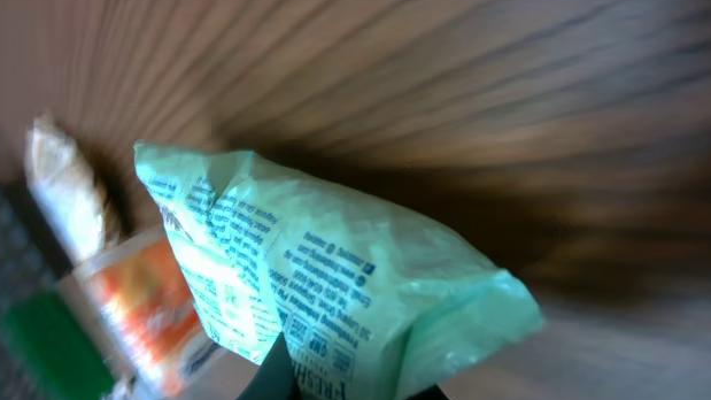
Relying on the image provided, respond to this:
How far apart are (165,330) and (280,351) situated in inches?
5.11

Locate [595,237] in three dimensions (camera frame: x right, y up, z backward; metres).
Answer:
(0.045, -0.007, -0.070)

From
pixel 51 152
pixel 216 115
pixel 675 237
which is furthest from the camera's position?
pixel 51 152

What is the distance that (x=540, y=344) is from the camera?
8.9 centimetres

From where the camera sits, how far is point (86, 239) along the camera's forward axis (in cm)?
25.0

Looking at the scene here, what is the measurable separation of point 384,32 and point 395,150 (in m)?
0.03

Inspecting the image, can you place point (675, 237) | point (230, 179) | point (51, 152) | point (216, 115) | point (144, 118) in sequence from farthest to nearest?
point (51, 152) > point (144, 118) > point (216, 115) > point (230, 179) > point (675, 237)

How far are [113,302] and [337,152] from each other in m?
0.13

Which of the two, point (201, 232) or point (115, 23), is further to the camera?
point (115, 23)

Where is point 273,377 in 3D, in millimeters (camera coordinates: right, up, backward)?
(-14, -30, -63)

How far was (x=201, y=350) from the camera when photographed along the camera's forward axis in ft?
0.61

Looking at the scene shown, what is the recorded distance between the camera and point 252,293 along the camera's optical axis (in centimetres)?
9.4

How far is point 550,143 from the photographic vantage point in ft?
0.22

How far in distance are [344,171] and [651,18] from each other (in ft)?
0.24

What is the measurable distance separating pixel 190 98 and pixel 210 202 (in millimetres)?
70

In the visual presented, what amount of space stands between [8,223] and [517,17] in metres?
0.67

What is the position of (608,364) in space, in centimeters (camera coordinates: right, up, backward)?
(5.4, -3.5, -8.0)

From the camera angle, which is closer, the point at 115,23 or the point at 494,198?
the point at 494,198

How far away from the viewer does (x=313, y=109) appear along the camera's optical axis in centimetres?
10.3

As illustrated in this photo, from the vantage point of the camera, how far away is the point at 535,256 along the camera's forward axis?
0.08m

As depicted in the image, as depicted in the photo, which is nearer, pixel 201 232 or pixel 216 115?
pixel 201 232

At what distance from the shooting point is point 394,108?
8.6 centimetres

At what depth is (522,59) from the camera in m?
0.07
